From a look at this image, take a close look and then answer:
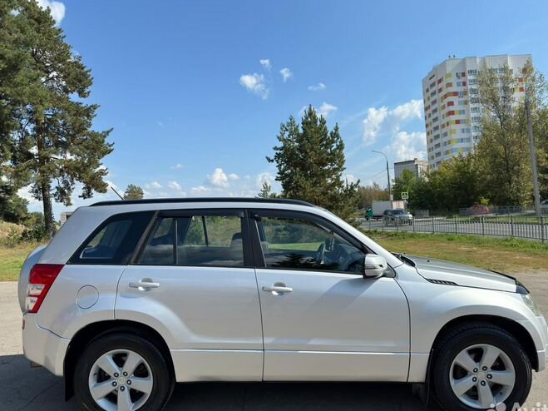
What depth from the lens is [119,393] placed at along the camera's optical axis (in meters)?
3.11

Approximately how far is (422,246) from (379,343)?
15793mm

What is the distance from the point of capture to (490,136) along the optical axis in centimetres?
5023

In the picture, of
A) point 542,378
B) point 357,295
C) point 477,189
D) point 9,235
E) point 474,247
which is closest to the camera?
point 357,295

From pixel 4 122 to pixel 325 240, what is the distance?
26263 mm

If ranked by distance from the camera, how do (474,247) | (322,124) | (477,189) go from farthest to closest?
(477,189) > (322,124) > (474,247)

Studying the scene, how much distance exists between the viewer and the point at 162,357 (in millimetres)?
3153

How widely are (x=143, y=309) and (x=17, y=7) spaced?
29721mm

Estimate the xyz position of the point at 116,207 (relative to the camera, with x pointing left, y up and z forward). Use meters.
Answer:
(1.40, -0.02, 3.52)

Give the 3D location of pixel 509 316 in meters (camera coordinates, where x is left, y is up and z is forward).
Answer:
(-1.85, -0.87, 3.12)

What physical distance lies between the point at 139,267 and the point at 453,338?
2.56 metres

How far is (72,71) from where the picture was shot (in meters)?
29.3

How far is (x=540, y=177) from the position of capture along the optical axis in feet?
172

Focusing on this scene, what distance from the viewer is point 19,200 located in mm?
34638

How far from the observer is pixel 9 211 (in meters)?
33.4

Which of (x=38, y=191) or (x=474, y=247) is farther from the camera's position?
(x=38, y=191)

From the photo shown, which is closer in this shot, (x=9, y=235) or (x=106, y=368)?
(x=106, y=368)

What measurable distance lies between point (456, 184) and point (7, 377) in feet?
206

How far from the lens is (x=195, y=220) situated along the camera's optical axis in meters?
3.48

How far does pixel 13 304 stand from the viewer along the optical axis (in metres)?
7.88

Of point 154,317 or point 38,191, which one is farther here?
point 38,191

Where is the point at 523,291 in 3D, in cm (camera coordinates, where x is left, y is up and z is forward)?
(-207, -71, 329)

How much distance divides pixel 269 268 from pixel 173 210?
3.27 ft
